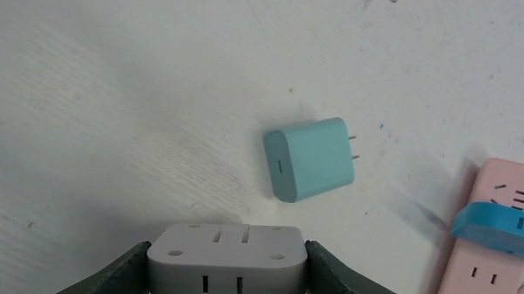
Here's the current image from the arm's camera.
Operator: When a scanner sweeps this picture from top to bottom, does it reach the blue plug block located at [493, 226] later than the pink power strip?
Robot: no
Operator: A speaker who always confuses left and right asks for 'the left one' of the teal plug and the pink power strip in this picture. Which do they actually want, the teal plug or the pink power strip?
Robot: the pink power strip
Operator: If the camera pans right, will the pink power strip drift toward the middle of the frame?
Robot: yes
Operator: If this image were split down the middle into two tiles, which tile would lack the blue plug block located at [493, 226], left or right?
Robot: left
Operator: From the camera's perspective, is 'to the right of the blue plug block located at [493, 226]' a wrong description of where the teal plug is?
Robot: yes
